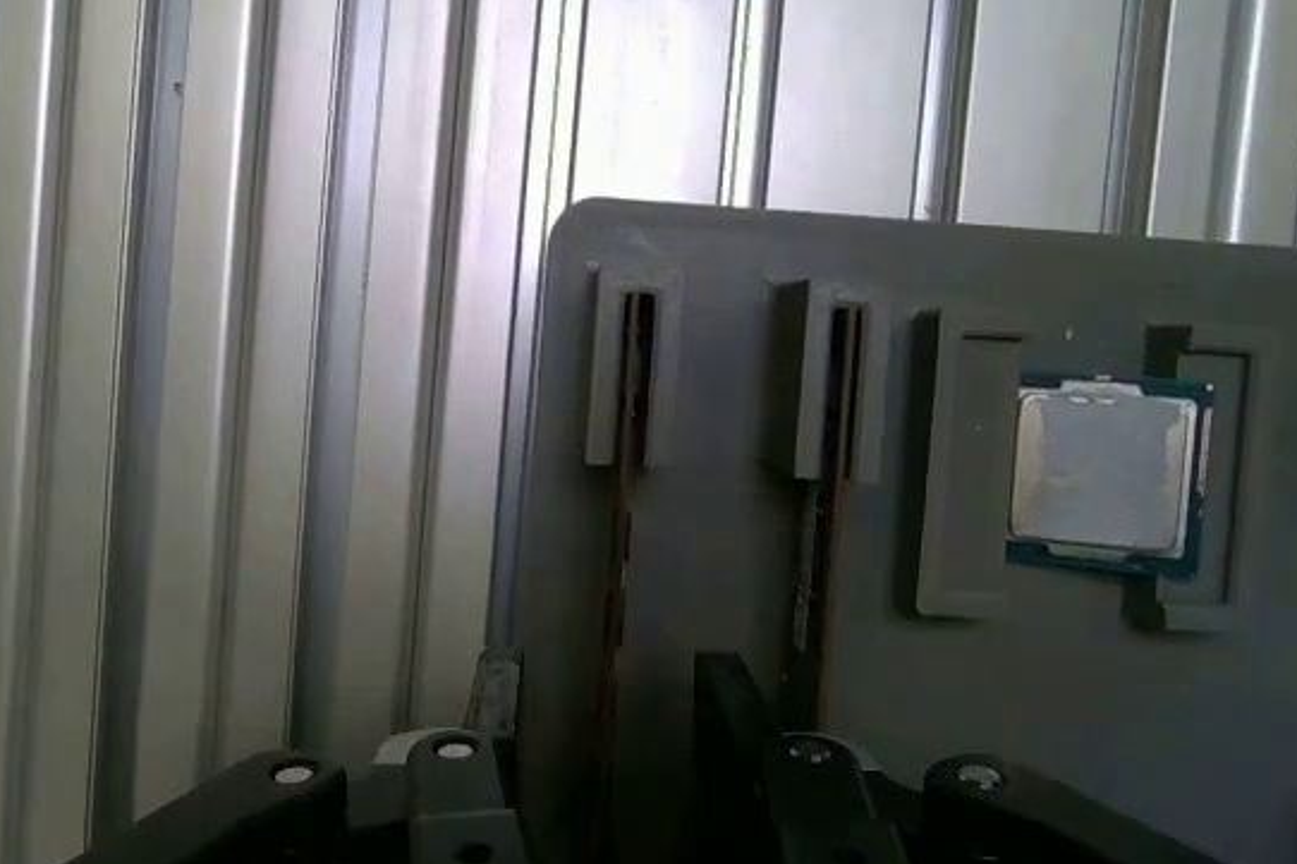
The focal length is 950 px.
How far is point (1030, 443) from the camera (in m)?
0.18
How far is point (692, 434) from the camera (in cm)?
18.2
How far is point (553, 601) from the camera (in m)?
0.18
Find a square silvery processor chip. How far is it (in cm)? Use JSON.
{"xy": [1109, 451], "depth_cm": 17.5}
